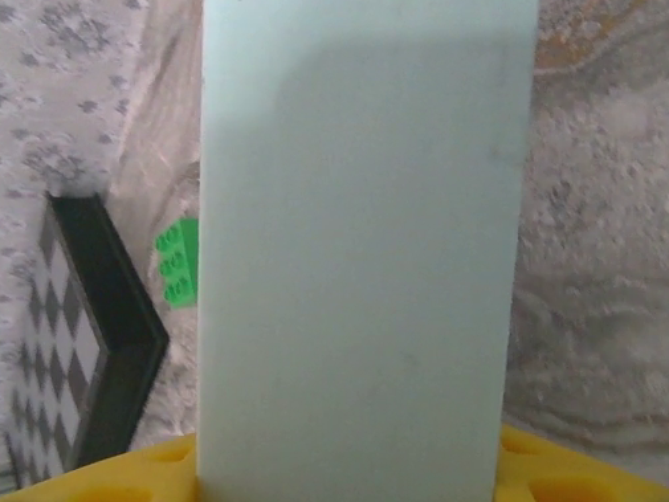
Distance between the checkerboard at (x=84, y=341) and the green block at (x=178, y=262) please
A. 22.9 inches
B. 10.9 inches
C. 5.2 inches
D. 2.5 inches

C. 5.2 inches

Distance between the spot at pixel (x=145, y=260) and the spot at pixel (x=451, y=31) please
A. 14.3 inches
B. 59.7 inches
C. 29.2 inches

A. 14.3 inches

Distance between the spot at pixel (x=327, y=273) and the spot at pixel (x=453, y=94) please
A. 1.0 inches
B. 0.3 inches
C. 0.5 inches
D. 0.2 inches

A. 1.0 inches

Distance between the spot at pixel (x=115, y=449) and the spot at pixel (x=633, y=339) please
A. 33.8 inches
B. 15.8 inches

B. 15.8 inches

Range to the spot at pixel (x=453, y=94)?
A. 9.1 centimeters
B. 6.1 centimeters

B. 6.1 centimeters

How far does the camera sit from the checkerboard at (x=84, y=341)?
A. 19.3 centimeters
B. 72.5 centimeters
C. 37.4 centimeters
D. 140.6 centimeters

C. 37.4 centimeters

